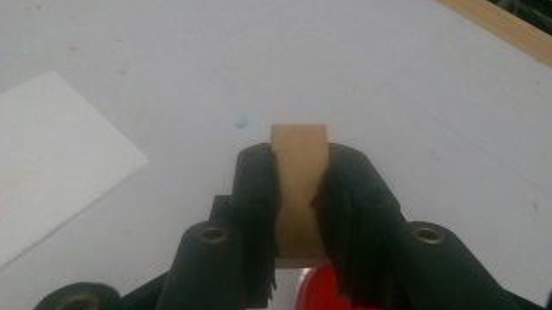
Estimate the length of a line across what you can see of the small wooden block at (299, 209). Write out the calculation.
Physical size ~ 3.9 cm
Opposite edges: (299, 124), (299, 267)
Size in pixels = 267 - 124 = 143 px
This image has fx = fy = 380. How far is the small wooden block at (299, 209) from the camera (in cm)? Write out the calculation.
Depth = focal length * physical size / size in pixels = 380 * 3.9 / 143 = 10.4 cm
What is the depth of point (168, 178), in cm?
22.7
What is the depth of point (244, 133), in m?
0.254
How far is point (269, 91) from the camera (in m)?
0.279
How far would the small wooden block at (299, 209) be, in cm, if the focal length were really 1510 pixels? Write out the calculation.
Depth = focal length * physical size / size in pixels = 1510 * 3.9 / 143 = 41.2 cm
